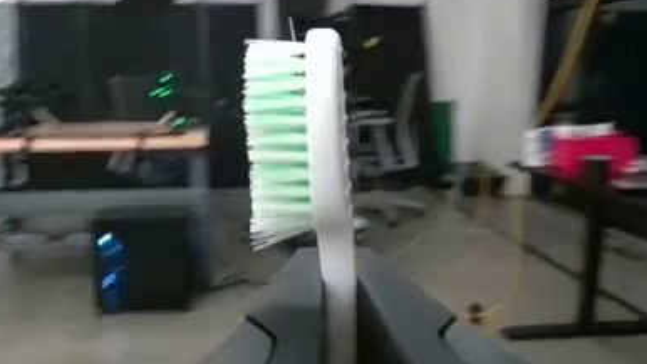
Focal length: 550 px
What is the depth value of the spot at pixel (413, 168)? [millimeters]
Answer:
Approximately 4238 millimeters
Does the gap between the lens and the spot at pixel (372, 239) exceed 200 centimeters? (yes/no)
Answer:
Yes
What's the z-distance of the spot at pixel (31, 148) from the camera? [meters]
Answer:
Approximately 2.452 meters
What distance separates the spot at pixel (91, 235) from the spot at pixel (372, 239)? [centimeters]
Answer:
Approximately 187.3 centimeters
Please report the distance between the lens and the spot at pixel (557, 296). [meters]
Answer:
Approximately 2.875 meters
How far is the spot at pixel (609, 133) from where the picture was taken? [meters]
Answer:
Approximately 2.210 meters
